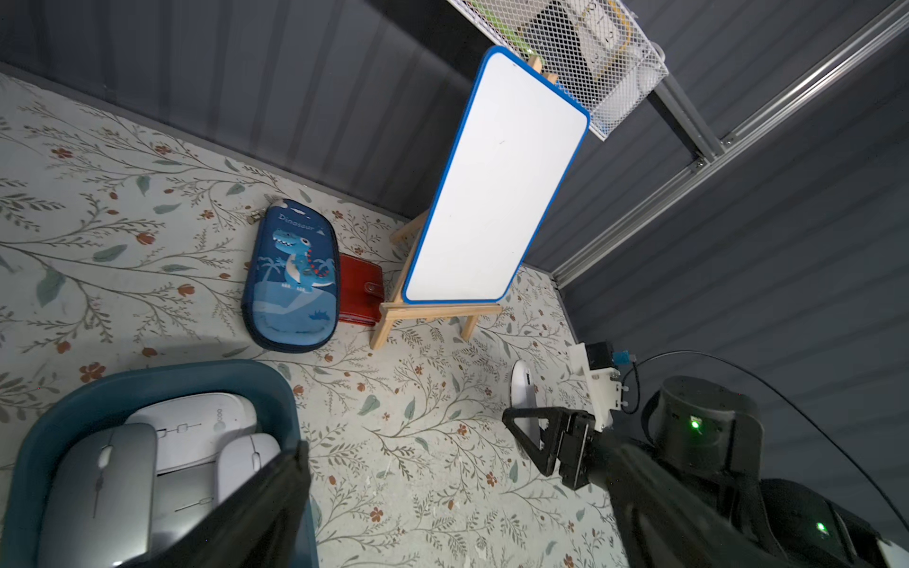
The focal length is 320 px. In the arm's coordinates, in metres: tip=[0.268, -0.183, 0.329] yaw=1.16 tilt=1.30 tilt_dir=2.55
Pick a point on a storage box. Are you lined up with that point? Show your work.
Storage box: at (147, 381)
Going straight down, the gripper lands at: (257, 566)
Offset right in the picture ≈ -0.135 m
Offset up in the picture ≈ 0.099 m
Picture right, in the arm's axes = (cos(yaw), sin(yaw)) = (cos(1.16), sin(1.16)) = (0.399, 0.917)
Picture up, in the arm's axes = (-sin(yaw), cos(yaw)) = (-0.917, 0.399)
Move = offset right · picture right + offset up · picture up = -0.135 · (0.399, 0.917) + 0.099 · (-0.917, 0.399) = (-0.145, -0.084) m
Target = tip + move = (0.268, -0.183) + (-0.145, -0.084) = (0.123, -0.267) m
Distance to move = √((-0.145)² + (-0.084)²) = 0.168 m
Lined up (within 0.02 m)? 0.168 ≥ 0.02, so no
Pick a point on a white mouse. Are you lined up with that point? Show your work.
White mouse: at (521, 388)
Going straight down, the gripper lands at: (257, 566)
Offset right in the picture ≈ 0.213 m
Offset up in the picture ≈ 0.157 m
Picture right, in the arm's axes = (cos(yaw), sin(yaw)) = (cos(1.16), sin(1.16)) = (0.399, 0.917)
Picture up, in the arm's axes = (-sin(yaw), cos(yaw)) = (-0.917, 0.399)
Move = offset right · picture right + offset up · picture up = 0.213 · (0.399, 0.917) + 0.157 · (-0.917, 0.399) = (-0.059, 0.258) m
Target = tip + move = (0.268, -0.183) + (-0.059, 0.258) = (0.209, 0.075) m
Distance to move = √((-0.059)² + 0.258²) = 0.265 m
Lined up (within 0.02 m)? 0.265 ≥ 0.02, so no
